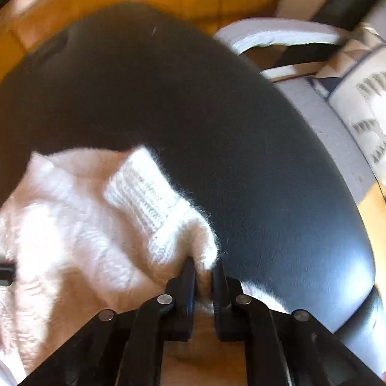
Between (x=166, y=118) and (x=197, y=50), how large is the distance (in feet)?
0.43

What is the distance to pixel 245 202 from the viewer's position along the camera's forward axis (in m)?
0.15

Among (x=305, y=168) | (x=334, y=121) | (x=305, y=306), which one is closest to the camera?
(x=305, y=306)

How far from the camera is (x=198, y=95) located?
0.18 metres

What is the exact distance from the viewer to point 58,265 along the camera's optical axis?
11.4cm

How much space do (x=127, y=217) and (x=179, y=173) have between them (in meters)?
0.06

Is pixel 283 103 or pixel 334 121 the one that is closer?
pixel 283 103

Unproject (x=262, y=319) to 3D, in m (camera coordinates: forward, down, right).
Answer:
(0.060, 0.050, 0.028)

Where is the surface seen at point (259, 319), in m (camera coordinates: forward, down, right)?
(0.060, 0.050, 0.026)

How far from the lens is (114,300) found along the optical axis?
10.7cm

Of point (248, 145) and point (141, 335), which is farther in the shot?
point (248, 145)

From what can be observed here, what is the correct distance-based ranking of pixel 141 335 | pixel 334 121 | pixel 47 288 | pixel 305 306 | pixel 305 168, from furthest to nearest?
pixel 334 121, pixel 305 168, pixel 305 306, pixel 47 288, pixel 141 335

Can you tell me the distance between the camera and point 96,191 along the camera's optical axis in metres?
0.14

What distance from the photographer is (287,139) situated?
17.0cm

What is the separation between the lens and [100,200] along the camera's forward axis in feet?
0.45

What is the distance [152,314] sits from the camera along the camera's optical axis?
0.07 metres

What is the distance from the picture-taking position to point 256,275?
13.9cm

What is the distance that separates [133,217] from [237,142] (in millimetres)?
111

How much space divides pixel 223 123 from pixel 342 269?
0.19m

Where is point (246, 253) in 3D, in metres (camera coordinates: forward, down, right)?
(0.144, 0.048, 0.043)

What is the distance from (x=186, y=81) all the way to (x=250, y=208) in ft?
0.51

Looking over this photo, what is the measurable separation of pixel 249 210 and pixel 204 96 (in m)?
0.13

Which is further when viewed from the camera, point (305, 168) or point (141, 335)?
point (305, 168)
